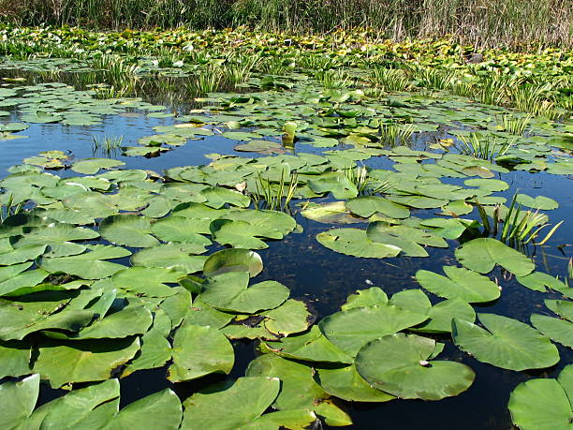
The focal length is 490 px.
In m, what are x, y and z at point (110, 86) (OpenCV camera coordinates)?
(-2.01, -1.47, 5.62)

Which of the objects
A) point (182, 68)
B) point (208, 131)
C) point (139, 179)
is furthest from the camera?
point (182, 68)

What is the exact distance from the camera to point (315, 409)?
3.91ft

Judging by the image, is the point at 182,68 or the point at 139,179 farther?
the point at 182,68

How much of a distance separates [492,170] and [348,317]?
2.18m

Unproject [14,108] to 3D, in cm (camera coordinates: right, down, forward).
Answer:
(-242, -95, 438)

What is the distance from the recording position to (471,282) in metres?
1.80

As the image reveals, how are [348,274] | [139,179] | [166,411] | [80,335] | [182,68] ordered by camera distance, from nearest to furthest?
1. [166,411]
2. [80,335]
3. [348,274]
4. [139,179]
5. [182,68]

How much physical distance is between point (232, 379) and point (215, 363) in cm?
6

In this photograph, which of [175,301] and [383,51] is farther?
[383,51]

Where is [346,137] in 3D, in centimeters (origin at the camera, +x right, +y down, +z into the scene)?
(48, -62, 391)

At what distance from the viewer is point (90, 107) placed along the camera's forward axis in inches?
179

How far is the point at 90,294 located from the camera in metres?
1.58

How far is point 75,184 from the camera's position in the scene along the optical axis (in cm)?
246

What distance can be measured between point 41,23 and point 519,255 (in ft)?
41.0

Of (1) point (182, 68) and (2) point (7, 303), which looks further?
(1) point (182, 68)

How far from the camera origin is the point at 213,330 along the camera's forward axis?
4.72ft

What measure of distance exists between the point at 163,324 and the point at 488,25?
957cm

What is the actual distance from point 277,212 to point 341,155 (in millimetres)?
1208

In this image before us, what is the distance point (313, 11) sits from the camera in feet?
37.4

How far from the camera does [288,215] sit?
7.73ft

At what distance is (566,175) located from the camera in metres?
3.26

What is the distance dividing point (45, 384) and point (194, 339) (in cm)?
39
